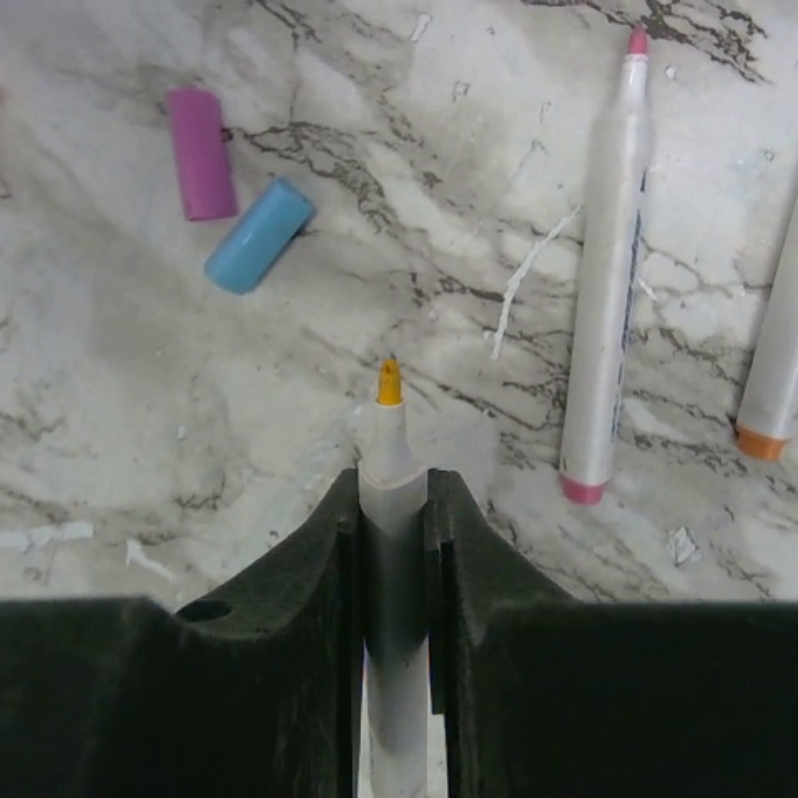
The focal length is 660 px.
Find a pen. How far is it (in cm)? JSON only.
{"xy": [624, 132], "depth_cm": 14.5}
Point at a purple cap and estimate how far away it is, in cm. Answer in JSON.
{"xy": [206, 190], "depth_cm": 16.1}
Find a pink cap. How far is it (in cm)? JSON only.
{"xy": [584, 494], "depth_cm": 16.4}
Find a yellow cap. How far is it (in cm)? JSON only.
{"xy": [753, 444], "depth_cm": 15.8}
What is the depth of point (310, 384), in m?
0.179
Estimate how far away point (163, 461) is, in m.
0.191
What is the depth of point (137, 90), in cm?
16.6
